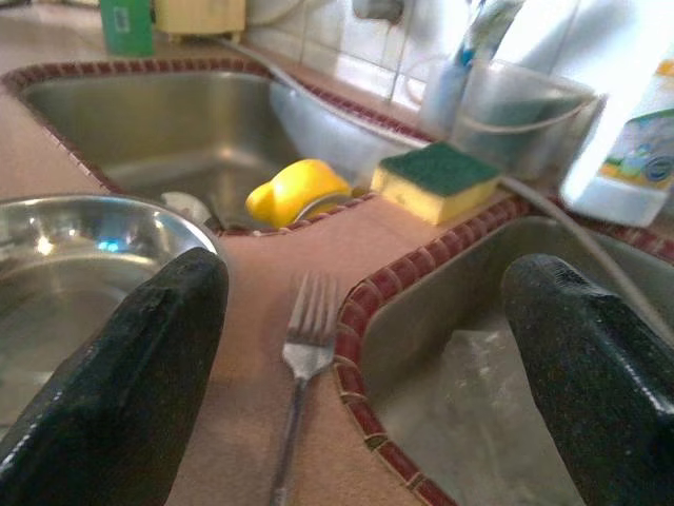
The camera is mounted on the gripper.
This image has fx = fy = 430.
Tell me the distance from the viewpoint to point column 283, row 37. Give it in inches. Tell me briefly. Roughly 26.9 in.
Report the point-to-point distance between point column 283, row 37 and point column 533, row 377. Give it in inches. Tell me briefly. It comes to 28.0 in.
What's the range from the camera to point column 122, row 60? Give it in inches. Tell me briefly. Roughly 21.3 in.
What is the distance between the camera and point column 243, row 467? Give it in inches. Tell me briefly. Depth: 5.8 in.
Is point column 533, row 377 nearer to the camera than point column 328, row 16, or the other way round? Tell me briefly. The closer one is point column 533, row 377.
